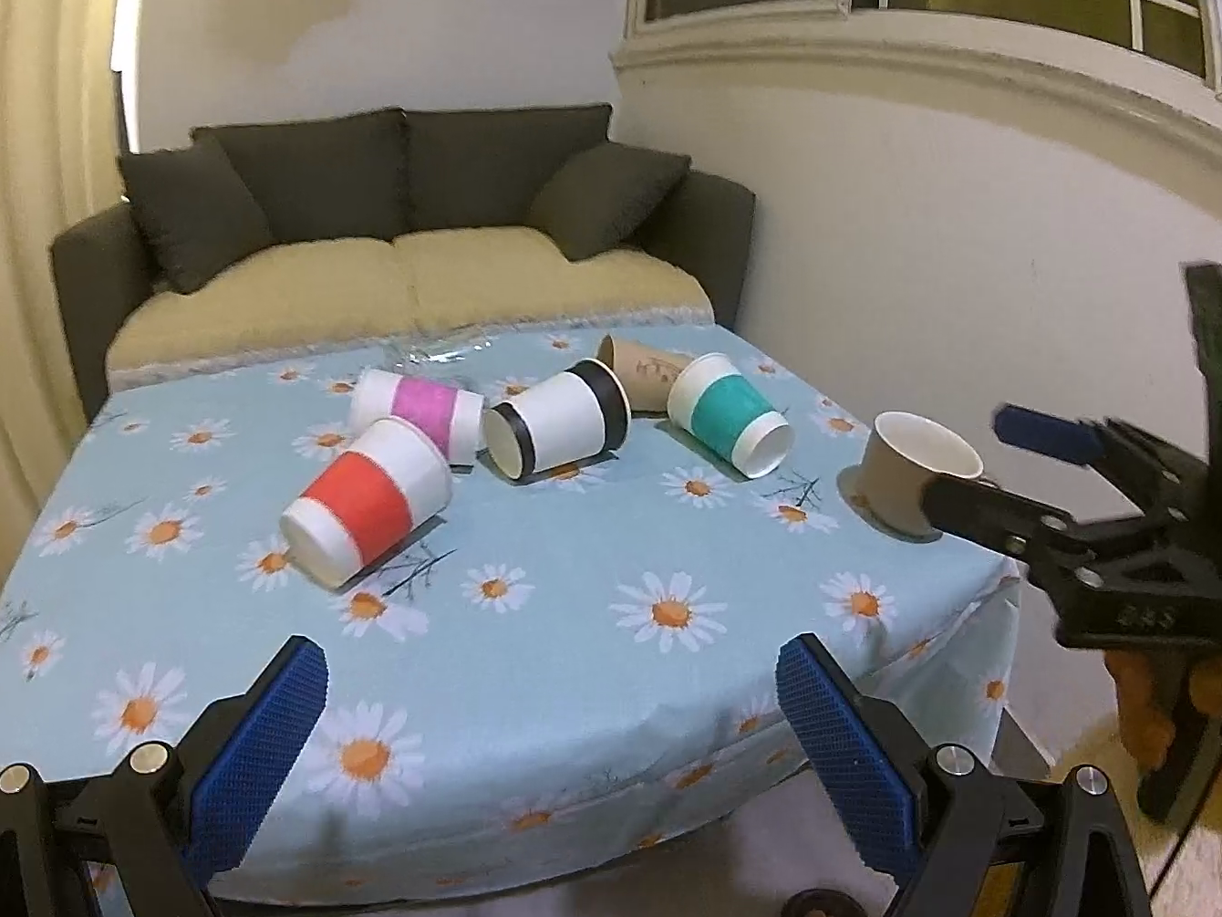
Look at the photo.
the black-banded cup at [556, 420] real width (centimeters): 6.4
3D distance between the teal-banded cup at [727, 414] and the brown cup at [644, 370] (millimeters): 89
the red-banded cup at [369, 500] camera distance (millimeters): 302
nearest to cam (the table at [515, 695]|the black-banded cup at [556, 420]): table
